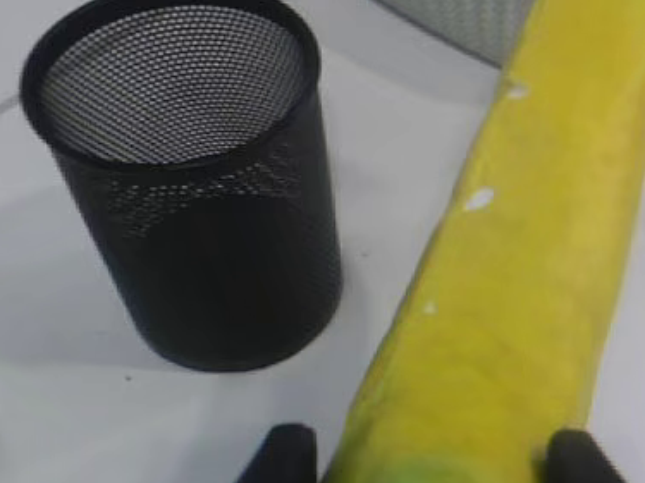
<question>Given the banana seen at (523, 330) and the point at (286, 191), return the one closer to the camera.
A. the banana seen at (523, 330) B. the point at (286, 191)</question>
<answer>A.</answer>
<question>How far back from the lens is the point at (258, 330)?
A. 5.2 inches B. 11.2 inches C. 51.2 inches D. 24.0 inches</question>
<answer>B.</answer>
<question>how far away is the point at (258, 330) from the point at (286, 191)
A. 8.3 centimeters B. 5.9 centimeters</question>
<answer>B.</answer>
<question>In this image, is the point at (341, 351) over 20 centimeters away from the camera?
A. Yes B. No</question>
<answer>A.</answer>
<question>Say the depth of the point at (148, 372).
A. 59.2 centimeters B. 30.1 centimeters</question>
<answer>B.</answer>
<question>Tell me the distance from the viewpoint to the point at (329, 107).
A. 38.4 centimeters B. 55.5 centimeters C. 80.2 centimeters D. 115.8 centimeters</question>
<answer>A.</answer>
